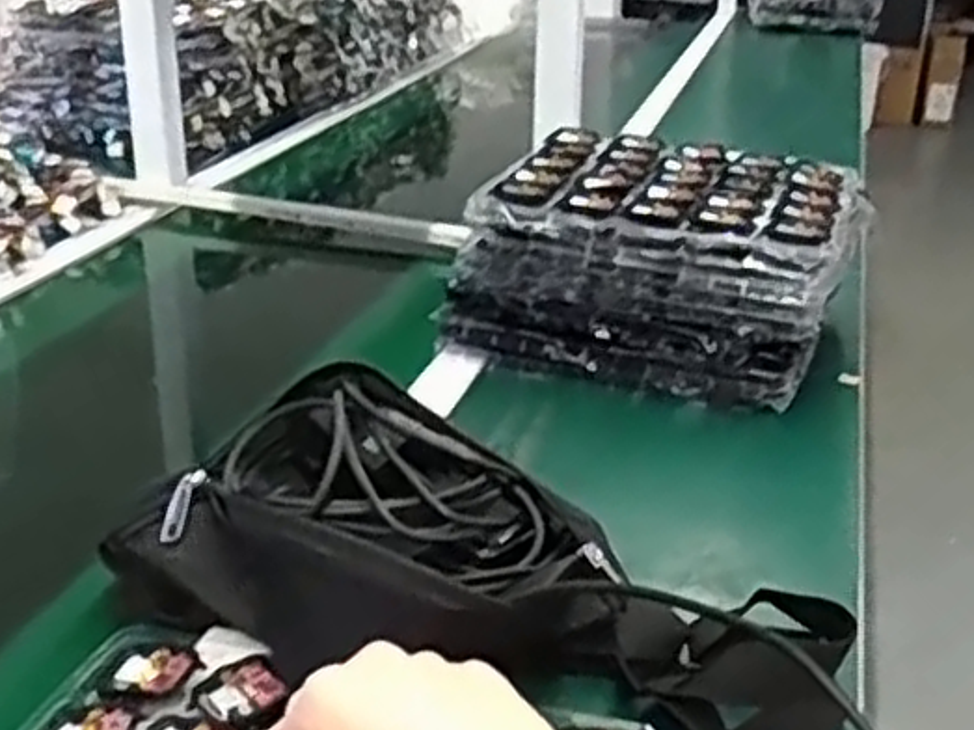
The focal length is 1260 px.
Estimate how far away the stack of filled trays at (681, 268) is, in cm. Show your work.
Opposite edges: (465, 207), (837, 291)
Physical size: about 32.3 cm
Size in the image = sqrt((837 - 465)^2 + (291 - 207)^2) = 381 px
Depth = focal length * physical size / size in the image = 1260 * 32.3 / 381 = 106.8 cm
